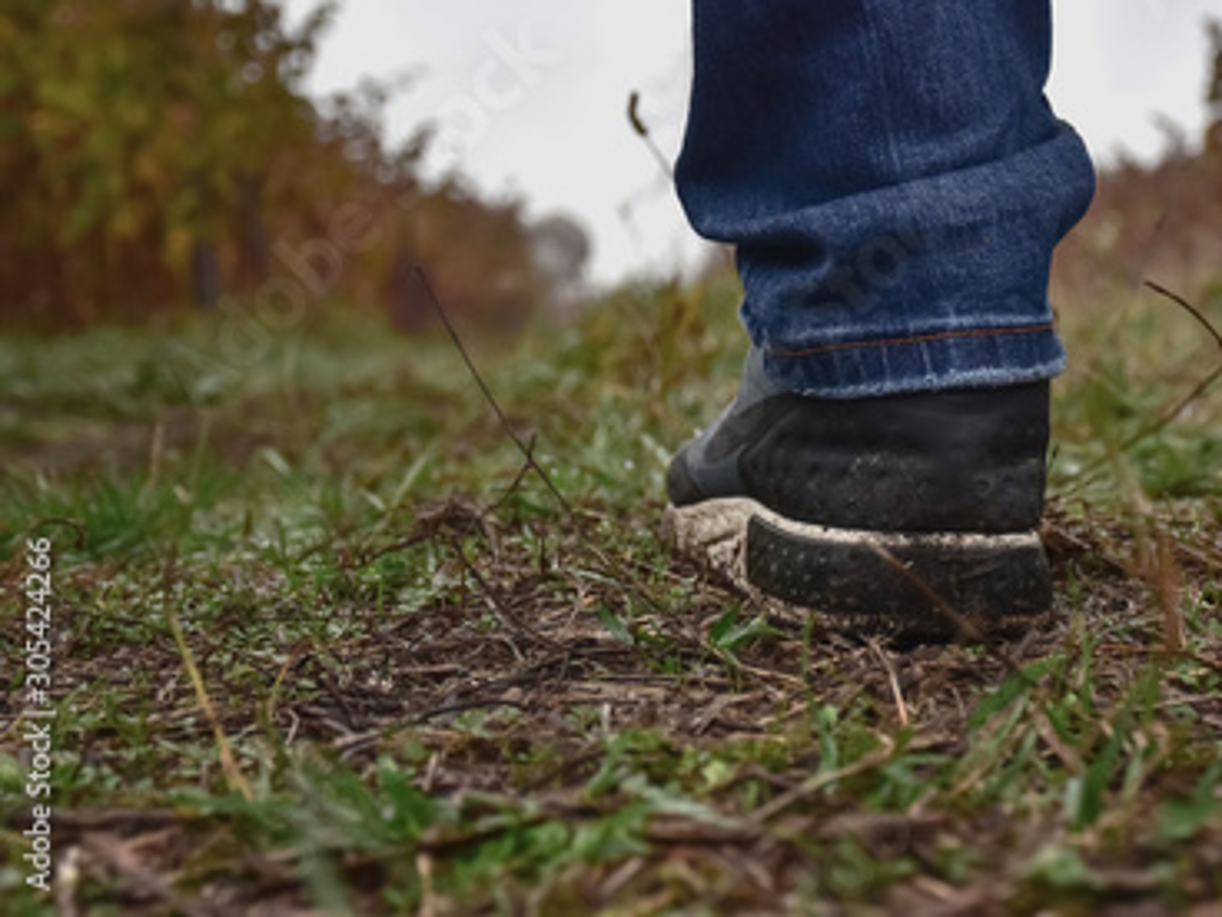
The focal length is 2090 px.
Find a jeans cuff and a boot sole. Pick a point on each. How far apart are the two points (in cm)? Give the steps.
Jeans cuff: at (921, 363), depth ≈ 98.6 cm
Boot sole: at (868, 573), depth ≈ 99.4 cm
Offset across the image ≈ 10.2 cm
Depth offset = 99.4 - 98.6 = 0.8 cm
Straight-line distance = sqrt(offset across the image^2 + depth offset^2) = sqrt(10.2^2 + 0.8^2) = 10.2 cm
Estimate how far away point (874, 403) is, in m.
0.999
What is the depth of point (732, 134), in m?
1.029
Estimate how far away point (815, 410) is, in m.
1.025
